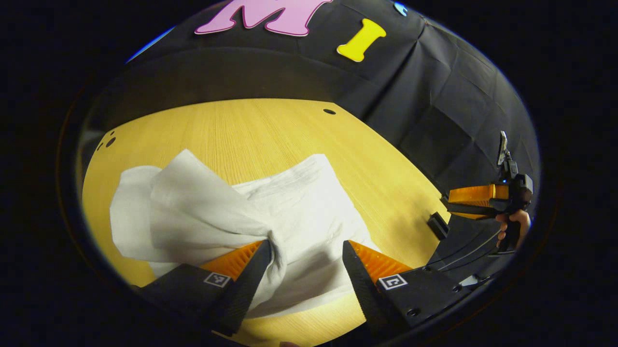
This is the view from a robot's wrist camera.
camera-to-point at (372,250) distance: 11.5 centimeters.
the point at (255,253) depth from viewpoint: 11.3 centimeters.
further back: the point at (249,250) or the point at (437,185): The point at (437,185).
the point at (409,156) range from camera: 67.8 centimeters.
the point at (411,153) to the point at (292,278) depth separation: 52.1 centimeters.
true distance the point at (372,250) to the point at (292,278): 10.1 centimeters.
